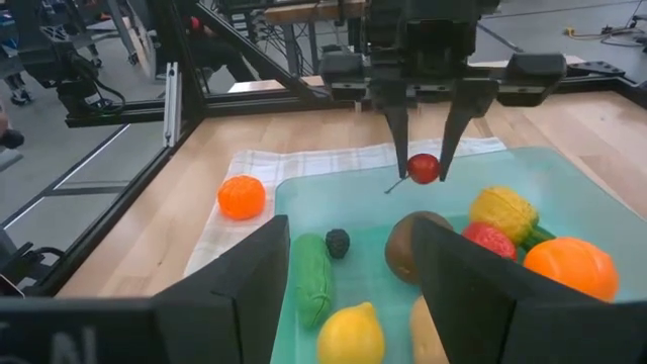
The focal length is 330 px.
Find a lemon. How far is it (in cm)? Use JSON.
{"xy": [351, 337], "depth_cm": 20.2}
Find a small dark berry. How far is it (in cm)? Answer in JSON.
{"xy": [338, 239], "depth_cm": 30.2}
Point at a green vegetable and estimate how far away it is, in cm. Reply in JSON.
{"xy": [313, 268], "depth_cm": 26.9}
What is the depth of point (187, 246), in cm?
34.9
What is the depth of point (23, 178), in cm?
230.9
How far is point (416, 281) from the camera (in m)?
0.26
